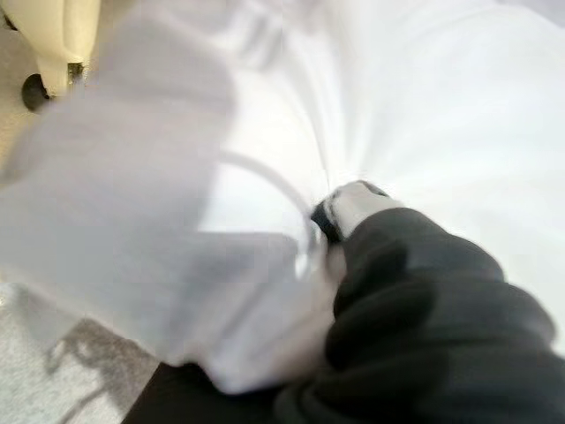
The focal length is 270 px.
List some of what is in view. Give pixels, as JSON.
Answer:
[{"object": "cloth", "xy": [177, 266]}]

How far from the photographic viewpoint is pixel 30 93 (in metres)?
0.409
